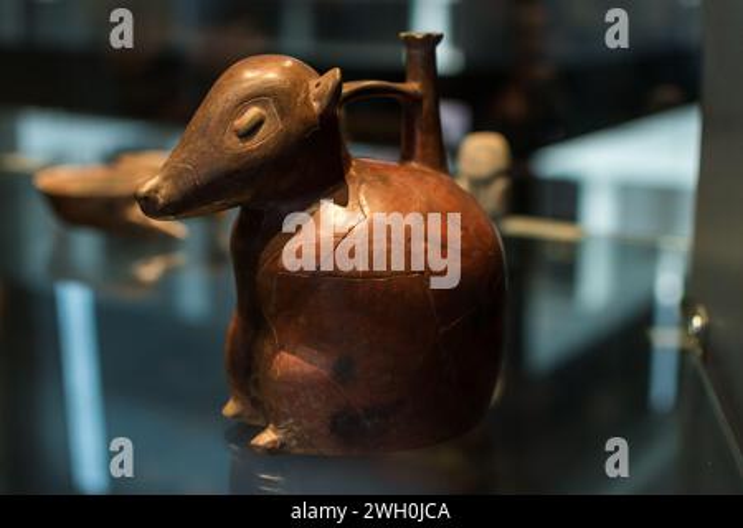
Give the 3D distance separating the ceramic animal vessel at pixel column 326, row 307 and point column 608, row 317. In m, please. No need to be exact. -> About 0.31 metres
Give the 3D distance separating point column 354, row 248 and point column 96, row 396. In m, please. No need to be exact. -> About 0.20 metres
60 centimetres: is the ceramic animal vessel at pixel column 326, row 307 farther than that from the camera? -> Yes
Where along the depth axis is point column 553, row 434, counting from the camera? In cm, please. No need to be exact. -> About 89 centimetres
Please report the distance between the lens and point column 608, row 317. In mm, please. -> About 1069 millimetres
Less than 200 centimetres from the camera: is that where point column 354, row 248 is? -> Yes
